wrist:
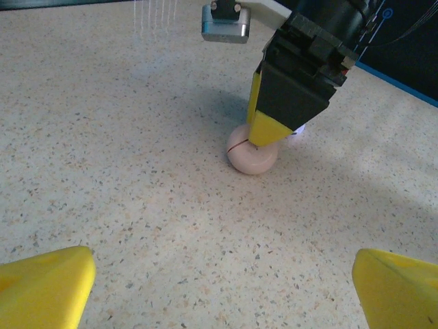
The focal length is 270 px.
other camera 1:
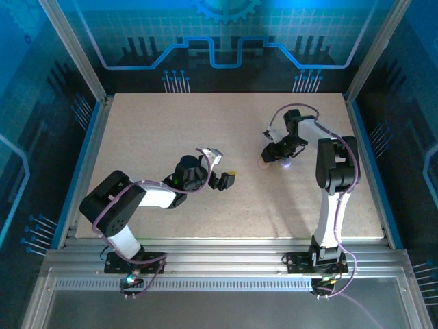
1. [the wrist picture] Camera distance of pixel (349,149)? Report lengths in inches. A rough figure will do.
13
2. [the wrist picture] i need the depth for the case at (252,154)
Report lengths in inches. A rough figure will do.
10
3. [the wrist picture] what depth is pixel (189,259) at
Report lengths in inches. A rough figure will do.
8
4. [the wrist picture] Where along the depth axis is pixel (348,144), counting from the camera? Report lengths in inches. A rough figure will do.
13
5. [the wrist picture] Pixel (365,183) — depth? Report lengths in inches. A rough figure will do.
11
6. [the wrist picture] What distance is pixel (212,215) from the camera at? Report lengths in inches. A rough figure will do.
9
